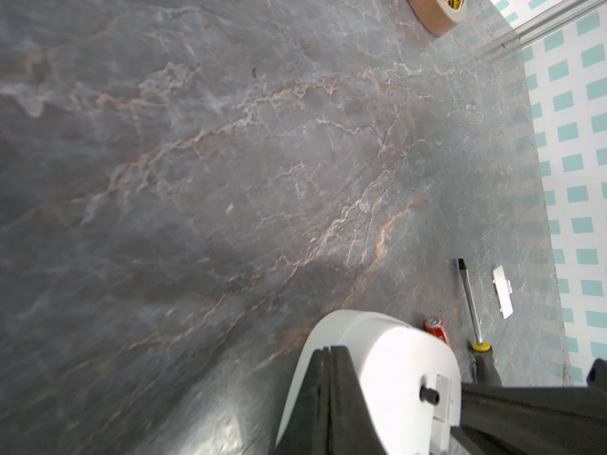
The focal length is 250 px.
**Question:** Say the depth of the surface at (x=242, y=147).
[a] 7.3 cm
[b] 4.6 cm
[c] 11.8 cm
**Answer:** [c] 11.8 cm

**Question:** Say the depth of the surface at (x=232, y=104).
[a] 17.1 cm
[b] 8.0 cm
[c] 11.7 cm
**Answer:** [c] 11.7 cm

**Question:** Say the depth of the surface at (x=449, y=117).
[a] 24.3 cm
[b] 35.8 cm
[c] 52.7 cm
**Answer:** [a] 24.3 cm

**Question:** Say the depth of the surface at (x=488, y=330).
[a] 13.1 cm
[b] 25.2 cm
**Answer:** [b] 25.2 cm

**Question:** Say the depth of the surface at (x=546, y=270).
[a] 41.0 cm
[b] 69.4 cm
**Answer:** [a] 41.0 cm

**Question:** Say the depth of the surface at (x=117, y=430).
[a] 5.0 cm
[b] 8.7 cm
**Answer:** [b] 8.7 cm

